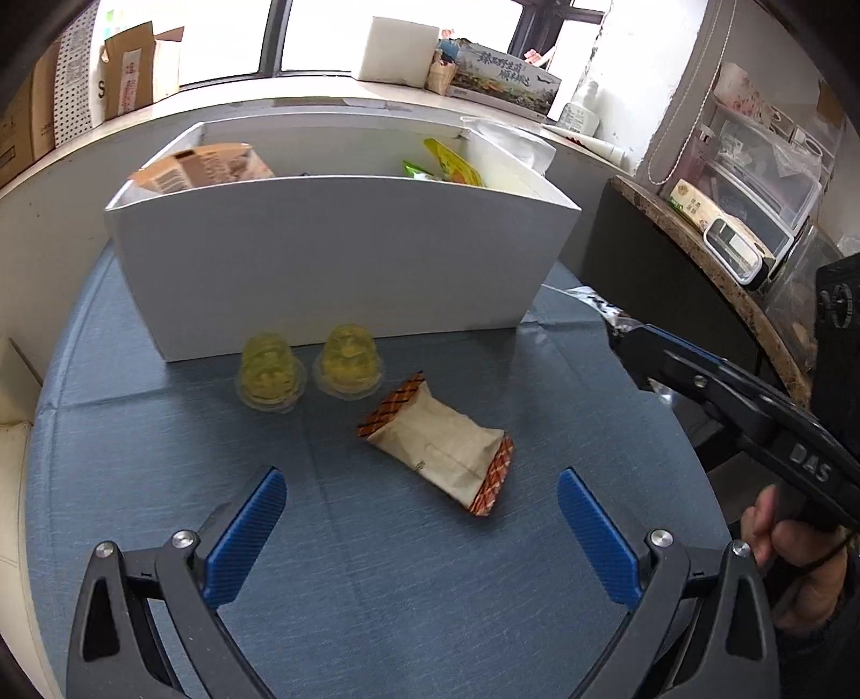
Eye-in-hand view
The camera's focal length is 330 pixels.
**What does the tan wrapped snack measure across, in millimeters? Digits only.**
42

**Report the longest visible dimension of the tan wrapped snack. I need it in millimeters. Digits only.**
84

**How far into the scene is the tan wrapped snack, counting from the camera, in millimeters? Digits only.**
175

